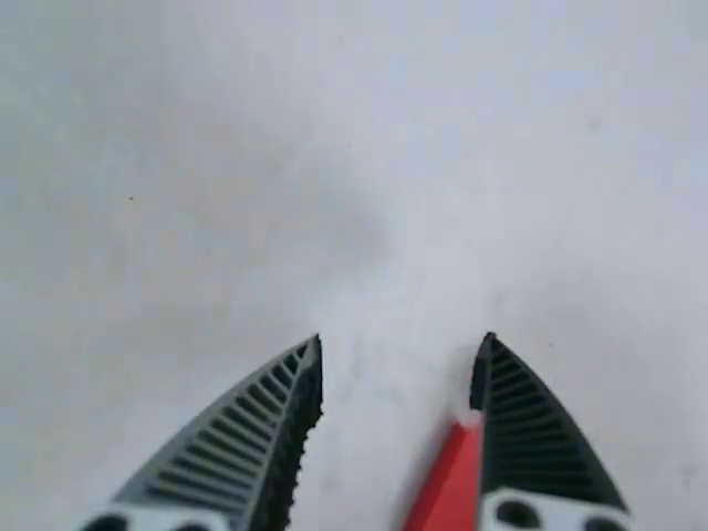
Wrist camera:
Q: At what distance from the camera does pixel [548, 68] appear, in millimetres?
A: 183 millimetres
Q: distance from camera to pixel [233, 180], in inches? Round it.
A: 6 inches
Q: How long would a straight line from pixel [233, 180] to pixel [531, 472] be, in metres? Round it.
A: 0.11 metres
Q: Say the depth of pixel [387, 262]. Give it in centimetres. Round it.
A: 16 centimetres
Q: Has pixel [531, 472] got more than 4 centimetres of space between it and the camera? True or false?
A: True
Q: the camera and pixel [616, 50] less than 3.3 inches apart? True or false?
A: False
